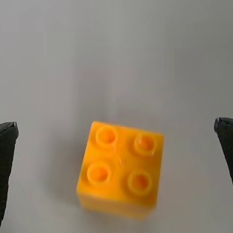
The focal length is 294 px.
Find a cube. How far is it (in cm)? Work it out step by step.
Position in the image: (119, 170)
Edge pixels: (82, 163), (160, 178)
Span in pixels = sqrt((160 - 82)^2 + (178 - 163)^2) = 79 px
Real span: about 3.3 cm
Distance from the camera = focal length * real span / span in pixels = 294 * 3.3 / 79 = 12.3 cm
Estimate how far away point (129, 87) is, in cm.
18.4
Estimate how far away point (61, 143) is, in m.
0.164
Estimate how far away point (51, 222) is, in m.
0.139
